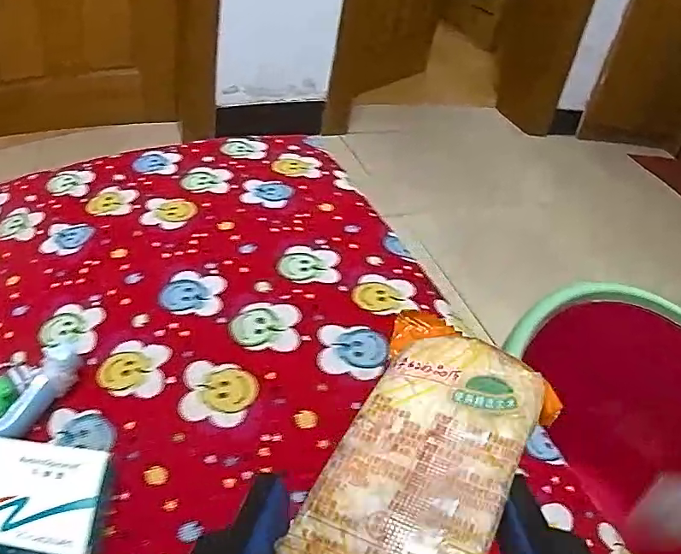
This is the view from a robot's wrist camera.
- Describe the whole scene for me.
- A table with a bright patterned cloth of smiling flowers fills much of the view, with a clear and orange food packet held over it by dark gripper jaws. A white box and a pale blue item sit at the left edge, and a round green-rimmed container with a red inside is at the right. Behind are a pale tiled floor, white walls and brown wooden doors.
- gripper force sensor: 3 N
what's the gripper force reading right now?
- 3 N
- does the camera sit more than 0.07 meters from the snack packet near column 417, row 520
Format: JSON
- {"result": true}
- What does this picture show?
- A gripper holding a packaged food item over a cloth-covered table in a room with tiled flooring and wooden doors.
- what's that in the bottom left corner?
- It's a white box with teal and red markings.
